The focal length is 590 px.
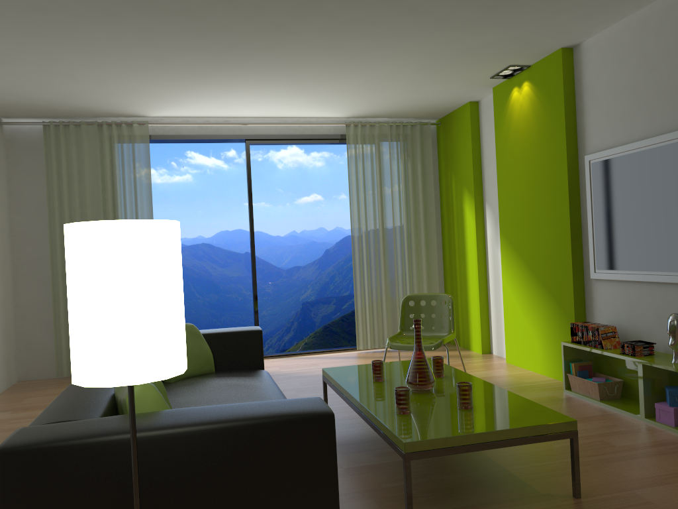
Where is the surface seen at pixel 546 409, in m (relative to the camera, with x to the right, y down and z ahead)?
(0.98, 0.73, 2.78)

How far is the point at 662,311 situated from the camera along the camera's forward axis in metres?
3.82

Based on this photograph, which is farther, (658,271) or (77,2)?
(658,271)

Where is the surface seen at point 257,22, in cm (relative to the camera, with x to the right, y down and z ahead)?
(-52, -149, 376)

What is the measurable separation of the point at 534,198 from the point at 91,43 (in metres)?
3.64

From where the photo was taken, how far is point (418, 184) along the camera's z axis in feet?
22.3

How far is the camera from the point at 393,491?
9.09 feet

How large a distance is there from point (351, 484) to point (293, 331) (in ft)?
32.7

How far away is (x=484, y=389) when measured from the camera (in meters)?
3.23

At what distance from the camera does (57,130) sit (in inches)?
233

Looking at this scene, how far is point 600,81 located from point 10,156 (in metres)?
5.48

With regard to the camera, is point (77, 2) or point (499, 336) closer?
point (77, 2)

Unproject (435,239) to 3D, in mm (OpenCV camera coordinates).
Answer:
(1123, -173, 6801)

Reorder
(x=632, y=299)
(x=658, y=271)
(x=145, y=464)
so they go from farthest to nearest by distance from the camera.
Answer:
1. (x=632, y=299)
2. (x=658, y=271)
3. (x=145, y=464)

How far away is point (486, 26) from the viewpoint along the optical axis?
4.04m

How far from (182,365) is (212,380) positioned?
7.24 ft

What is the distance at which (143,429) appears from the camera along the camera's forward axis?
5.89ft

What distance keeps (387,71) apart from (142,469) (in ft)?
13.0

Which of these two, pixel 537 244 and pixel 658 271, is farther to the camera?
pixel 537 244

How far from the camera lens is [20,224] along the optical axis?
19.5 ft

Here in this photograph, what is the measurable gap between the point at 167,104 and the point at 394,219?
108 inches

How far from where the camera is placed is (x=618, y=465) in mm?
2947

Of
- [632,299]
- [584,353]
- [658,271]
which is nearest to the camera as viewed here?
[658,271]
